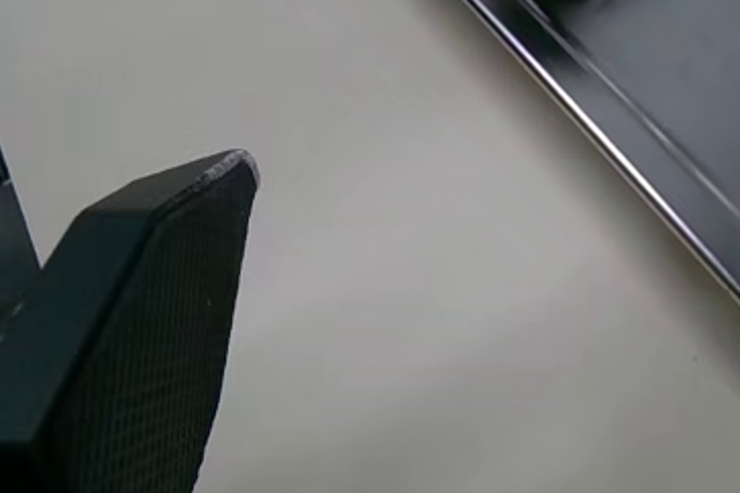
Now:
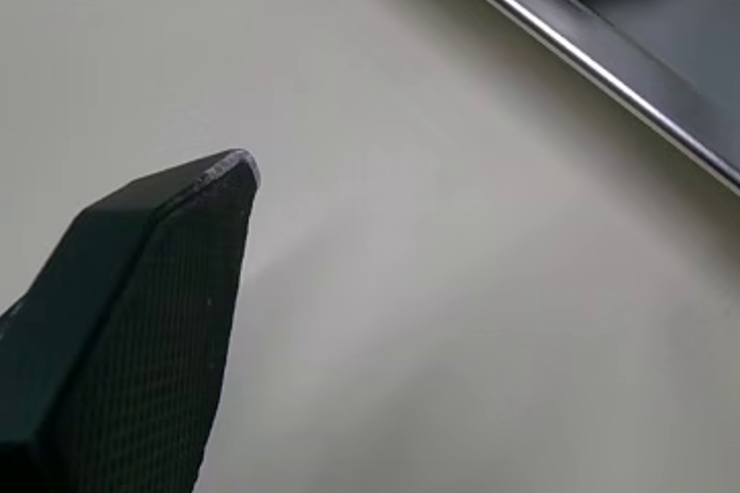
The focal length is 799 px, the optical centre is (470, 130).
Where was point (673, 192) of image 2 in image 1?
[662, 252]
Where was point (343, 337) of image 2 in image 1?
[367, 336]
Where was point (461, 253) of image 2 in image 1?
[473, 281]
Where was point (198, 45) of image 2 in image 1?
[289, 77]
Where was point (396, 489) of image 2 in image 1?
[388, 463]
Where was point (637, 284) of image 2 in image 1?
[614, 327]
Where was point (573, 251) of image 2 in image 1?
[566, 292]
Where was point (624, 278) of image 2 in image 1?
[605, 320]
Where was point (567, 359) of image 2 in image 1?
[544, 381]
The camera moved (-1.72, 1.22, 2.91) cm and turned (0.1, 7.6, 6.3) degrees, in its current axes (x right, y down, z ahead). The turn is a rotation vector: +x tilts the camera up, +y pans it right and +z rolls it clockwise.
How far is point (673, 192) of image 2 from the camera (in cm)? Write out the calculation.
Same point in image 1: (662, 252)
Lens distortion: small
Corrected for the turn = (662, 252) rotated by (-0.1, -7.6, -6.3) degrees = (565, 235)
Disparity in x = 565 - 673 = -108 px
Pixels from centre = 565 - 470 = 95 px
Depth = (focal length · move right - pixels from centre · move ahead) / disparity = (799 · (-1.72) - 95 · 2.91) / (-108) = (-1374.28 - 276.45) / (-108) = -1650.73 / (-108) = 15.3 cm
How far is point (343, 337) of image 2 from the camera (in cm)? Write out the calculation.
Same point in image 1: (367, 336)
Lens distortion: small
Corrected for the turn = (367, 336) rotated by (-0.1, -7.6, -6.3) degrees = (281, 359)
Disparity in x = 281 - 343 = -62 px
Pixels from centre = 281 - 470 = -189 px
Depth = (focal length · move right - pixels from centre · move ahead) / disparity = (799 · (-1.72) - (-189) · 2.91) / (-62) = (-1374.28 - (-549.99)) / (-62) = -824.29 / (-62) = 13.3 cm
